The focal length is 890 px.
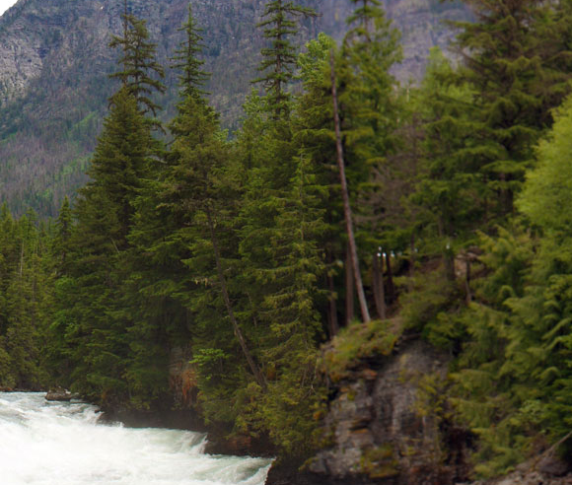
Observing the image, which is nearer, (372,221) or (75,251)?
(372,221)

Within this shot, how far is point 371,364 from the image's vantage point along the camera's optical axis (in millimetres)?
28000

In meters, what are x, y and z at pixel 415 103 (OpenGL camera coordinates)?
(4.65, 5.00, -31.25)

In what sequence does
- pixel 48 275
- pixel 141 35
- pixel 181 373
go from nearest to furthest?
1. pixel 181 373
2. pixel 141 35
3. pixel 48 275

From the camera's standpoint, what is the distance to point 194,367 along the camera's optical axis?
3993cm

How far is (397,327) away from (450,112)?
695 cm

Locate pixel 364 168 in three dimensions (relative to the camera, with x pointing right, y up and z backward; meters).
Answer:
(2.96, 2.84, -33.22)

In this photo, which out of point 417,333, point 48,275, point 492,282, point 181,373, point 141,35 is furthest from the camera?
point 48,275

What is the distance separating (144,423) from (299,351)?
1531cm

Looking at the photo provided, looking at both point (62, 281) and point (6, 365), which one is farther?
point (6, 365)

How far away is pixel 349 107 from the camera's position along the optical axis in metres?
32.2

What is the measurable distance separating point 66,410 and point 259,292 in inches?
679

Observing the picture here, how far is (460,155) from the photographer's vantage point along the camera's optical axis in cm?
2659

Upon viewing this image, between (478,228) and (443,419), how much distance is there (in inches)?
258

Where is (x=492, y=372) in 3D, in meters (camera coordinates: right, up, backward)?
(5.35, -3.29, -23.33)

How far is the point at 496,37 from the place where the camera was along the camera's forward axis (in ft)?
90.7

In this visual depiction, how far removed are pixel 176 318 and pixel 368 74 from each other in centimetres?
1580

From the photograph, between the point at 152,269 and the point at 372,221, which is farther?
the point at 152,269

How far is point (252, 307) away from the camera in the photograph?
35509 millimetres

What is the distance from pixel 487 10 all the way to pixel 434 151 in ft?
16.4

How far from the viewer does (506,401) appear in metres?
23.1

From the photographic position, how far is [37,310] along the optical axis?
74498 millimetres

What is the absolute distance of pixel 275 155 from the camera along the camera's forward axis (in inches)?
1356
